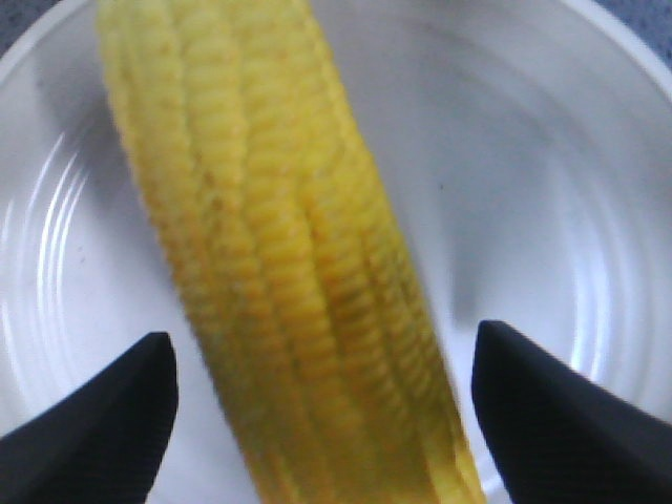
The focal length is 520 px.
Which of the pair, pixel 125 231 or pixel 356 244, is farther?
pixel 125 231

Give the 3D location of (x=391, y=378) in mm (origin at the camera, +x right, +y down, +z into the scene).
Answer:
(13, 30, 106)

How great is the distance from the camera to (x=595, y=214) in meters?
0.125

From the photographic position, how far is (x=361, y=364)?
0.103 m

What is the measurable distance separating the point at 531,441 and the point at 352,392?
0.034 metres

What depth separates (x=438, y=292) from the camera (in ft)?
0.456

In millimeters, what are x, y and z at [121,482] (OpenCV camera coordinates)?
(-35, 43, 89)

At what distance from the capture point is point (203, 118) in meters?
0.090

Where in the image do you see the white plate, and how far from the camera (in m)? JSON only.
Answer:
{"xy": [567, 189], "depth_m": 0.126}

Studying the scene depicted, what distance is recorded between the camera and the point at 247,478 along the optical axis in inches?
6.20

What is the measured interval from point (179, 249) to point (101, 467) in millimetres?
39

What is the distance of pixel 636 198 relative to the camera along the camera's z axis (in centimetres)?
11.8

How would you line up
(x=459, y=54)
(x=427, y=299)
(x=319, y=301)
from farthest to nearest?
(x=427, y=299) → (x=459, y=54) → (x=319, y=301)

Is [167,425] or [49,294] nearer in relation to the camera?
[167,425]

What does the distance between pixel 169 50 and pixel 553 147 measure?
8.8 centimetres

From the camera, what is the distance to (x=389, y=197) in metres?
0.135

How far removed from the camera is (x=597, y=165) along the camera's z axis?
0.120 metres

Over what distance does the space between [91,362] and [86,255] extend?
0.033 m
